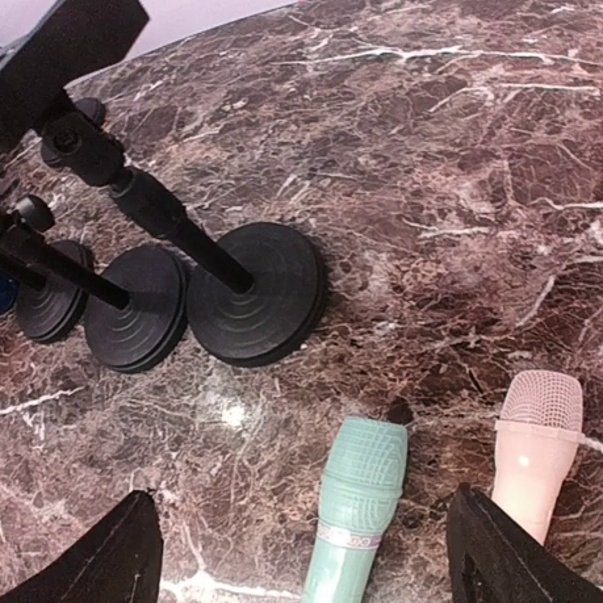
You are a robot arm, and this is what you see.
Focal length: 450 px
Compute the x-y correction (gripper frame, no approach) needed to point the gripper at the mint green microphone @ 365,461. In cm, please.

The gripper should go 3.1 centimetres right and 8.6 centimetres down.

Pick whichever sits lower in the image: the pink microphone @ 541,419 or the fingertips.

The fingertips are lower in the image.

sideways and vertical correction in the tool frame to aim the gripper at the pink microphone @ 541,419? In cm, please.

Aligning the claw with the pink microphone @ 541,419 in gripper coordinates takes 11.4 centimetres right and 5.2 centimetres down.

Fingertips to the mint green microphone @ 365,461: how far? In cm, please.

Approximately 13.2 centimetres.

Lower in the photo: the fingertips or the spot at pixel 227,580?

The spot at pixel 227,580 is lower in the photo.

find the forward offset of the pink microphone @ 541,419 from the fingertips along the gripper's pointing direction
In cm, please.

I'd say 8.3 centimetres.

